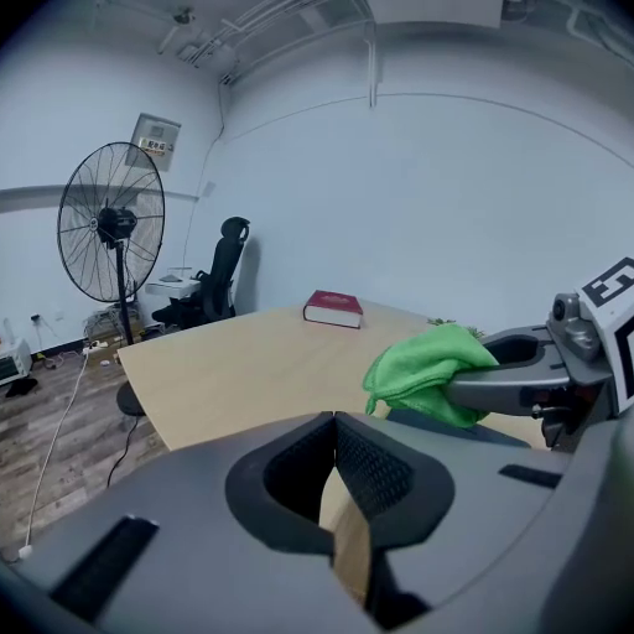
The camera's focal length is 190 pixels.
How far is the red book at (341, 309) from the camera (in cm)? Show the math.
Real size ≈ 16.8 cm
Edges: (306, 304), (362, 313)
Apparent size = √((362 − 306)² + (313 − 304)²) = 57 px
Distance = focal length × real size ÷ apparent size = 190 × 16.8 ÷ 57 = 56.0 cm
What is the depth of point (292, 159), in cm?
113.3
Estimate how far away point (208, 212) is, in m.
1.615
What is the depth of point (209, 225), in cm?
163.0
